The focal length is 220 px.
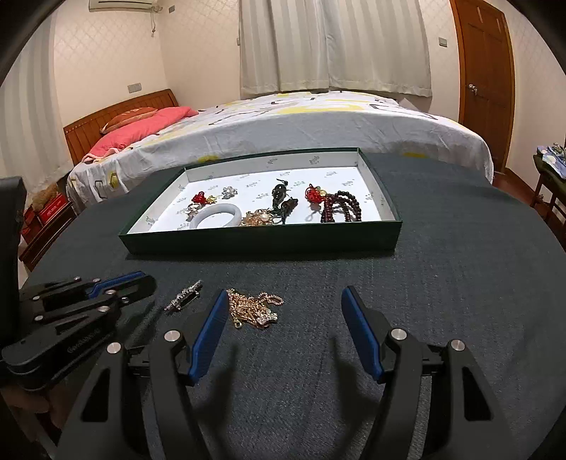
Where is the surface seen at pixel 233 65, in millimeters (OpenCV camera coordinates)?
(-485, -1601, 1499)

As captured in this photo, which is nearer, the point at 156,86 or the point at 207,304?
the point at 207,304

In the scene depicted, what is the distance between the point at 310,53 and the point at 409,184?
1737 millimetres

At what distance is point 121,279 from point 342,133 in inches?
20.46

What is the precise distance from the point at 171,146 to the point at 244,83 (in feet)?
4.772

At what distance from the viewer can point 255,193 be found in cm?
31.1

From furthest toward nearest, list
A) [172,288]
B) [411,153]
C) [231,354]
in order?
[411,153], [172,288], [231,354]

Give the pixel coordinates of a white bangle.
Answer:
(218, 214)

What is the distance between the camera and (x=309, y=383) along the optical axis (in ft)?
0.380

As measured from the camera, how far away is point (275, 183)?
1.080 ft

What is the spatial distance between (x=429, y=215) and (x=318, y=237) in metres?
0.154

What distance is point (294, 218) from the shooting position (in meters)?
0.250

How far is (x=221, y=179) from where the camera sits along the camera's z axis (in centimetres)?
37.0

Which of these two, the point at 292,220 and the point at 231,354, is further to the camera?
the point at 292,220

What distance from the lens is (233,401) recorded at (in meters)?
0.110

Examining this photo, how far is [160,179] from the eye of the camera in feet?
1.645

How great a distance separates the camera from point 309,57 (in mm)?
1304

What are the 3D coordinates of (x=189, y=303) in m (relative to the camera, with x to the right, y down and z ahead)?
(-0.086, 0.059, 0.176)
